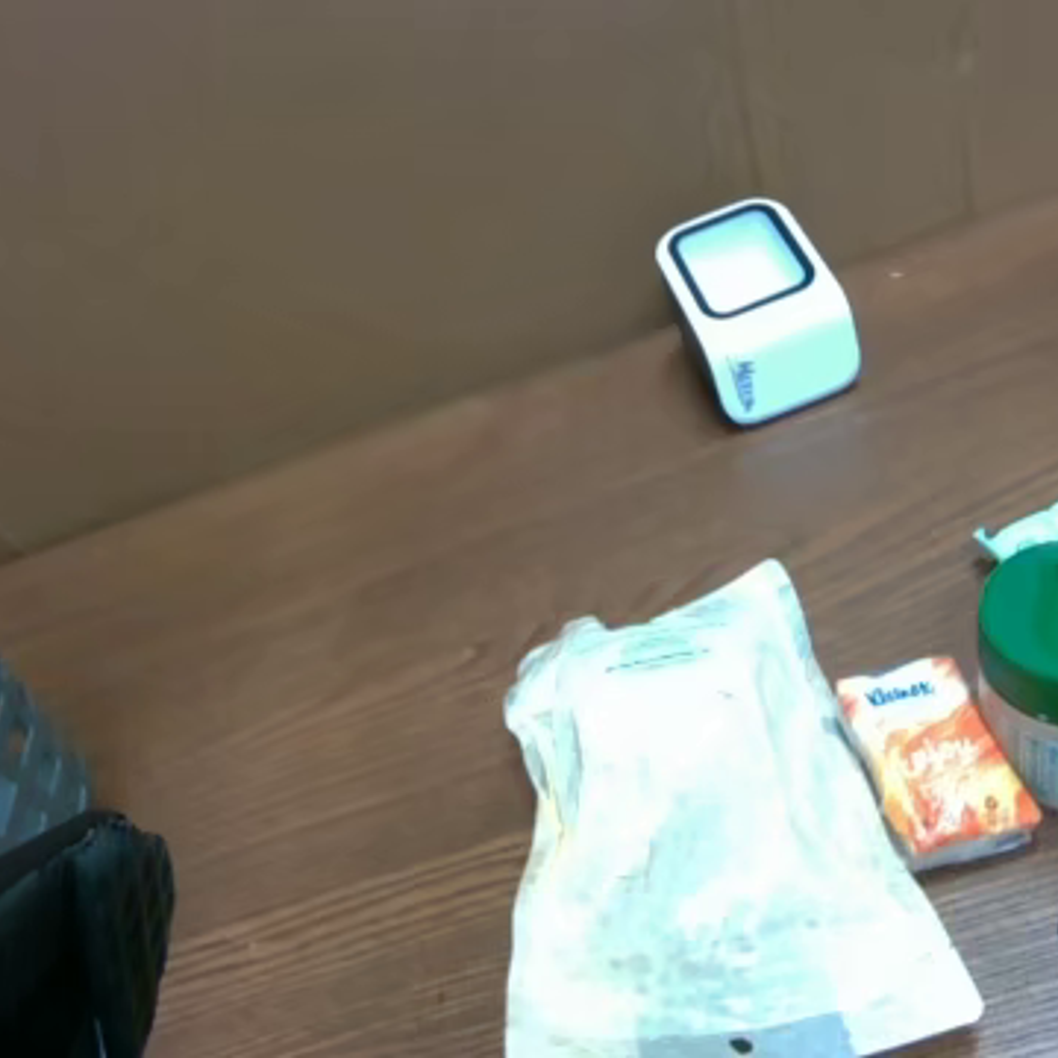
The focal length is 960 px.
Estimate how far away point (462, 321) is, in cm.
69.4
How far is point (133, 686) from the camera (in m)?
0.577
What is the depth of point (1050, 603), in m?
0.330
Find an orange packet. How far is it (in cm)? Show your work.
Position in the image: (959, 803)
Edge pixels: (898, 668), (980, 857)
Apparent span = sqrt((980 - 898)^2 + (857 - 668)^2) = 206 px
True span: about 7.7 cm
Depth = focal length * true span / apparent span = 960 * 7.7 / 206 = 35.9 cm
